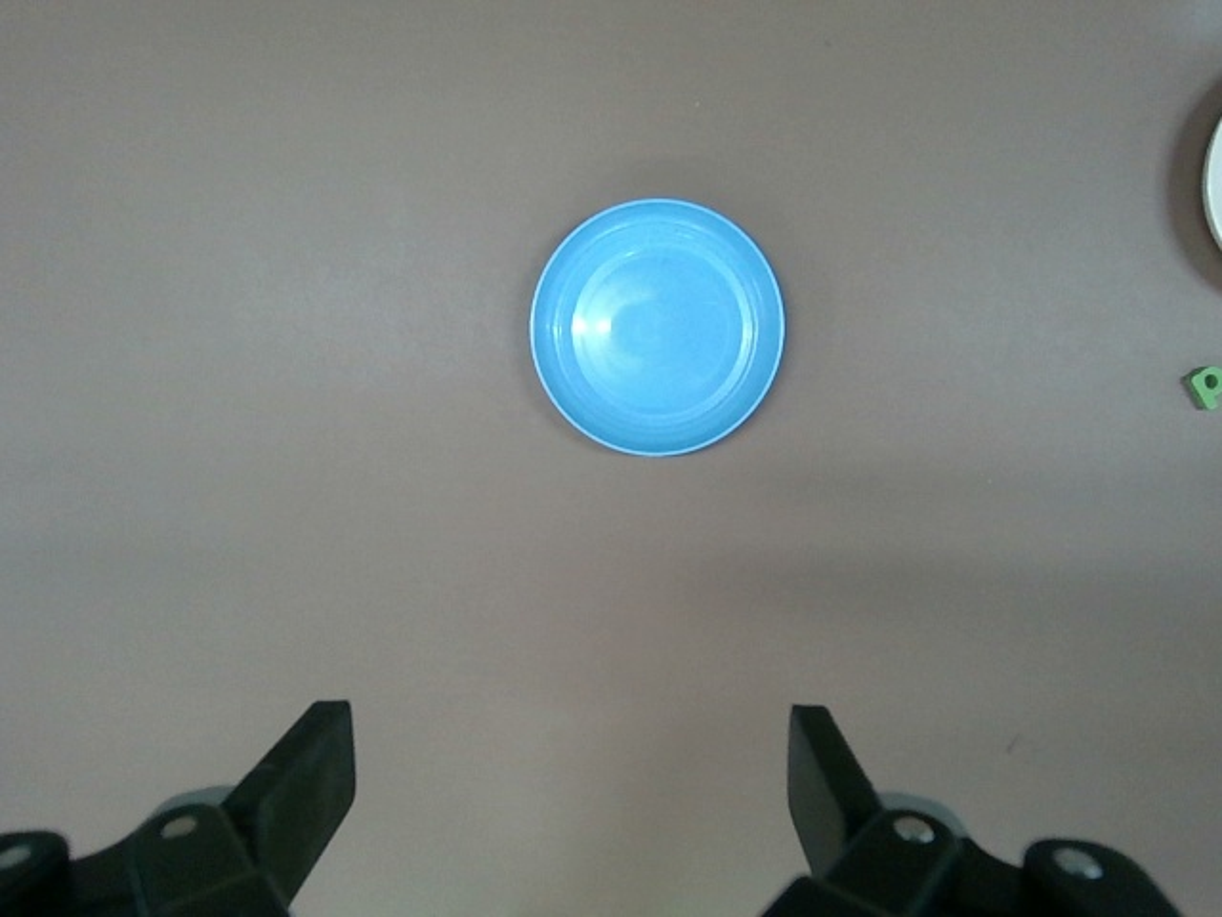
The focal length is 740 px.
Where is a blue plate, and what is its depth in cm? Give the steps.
Pixel: (659, 314)
Opposite edges: (657, 199), (657, 455)
Size in the image = 455 − 199 = 256 px
True size ≈ 20.1 cm
Depth = focal length × true size / size in the image = 740 × 20.1 / 256 = 58.1 cm
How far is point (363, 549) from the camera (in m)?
0.64
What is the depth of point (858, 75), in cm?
58.0
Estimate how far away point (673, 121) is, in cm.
58.8
